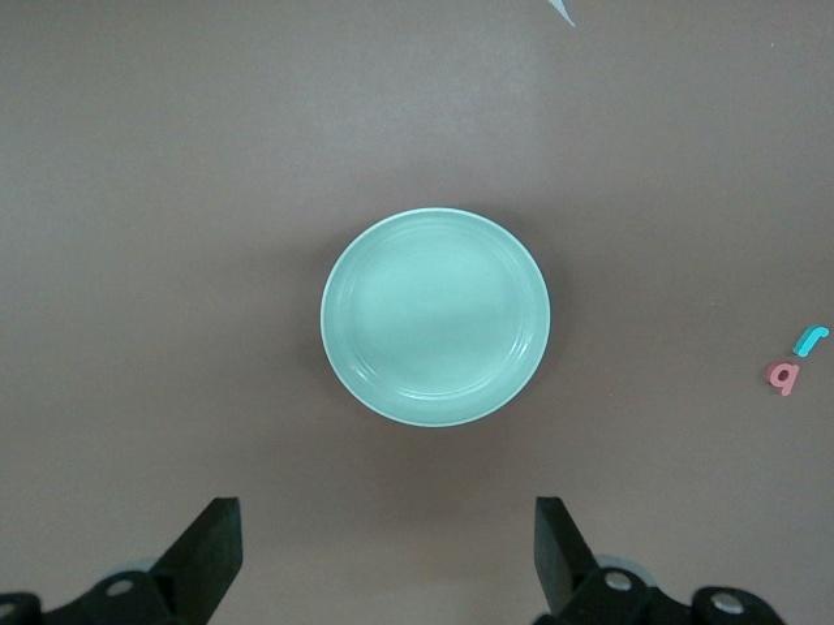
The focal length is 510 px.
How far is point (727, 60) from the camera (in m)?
0.402
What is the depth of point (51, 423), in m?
0.485
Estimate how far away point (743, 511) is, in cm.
52.6
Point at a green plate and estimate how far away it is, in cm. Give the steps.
Pixel: (435, 305)
Edge pixels: (321, 317), (549, 317)
Span in the image = 549 − 321 = 228 px
Actual span ≈ 19.7 cm
Distance from the camera = focal length × actual span / span in the image = 510 × 19.7 / 228 = 44.1 cm
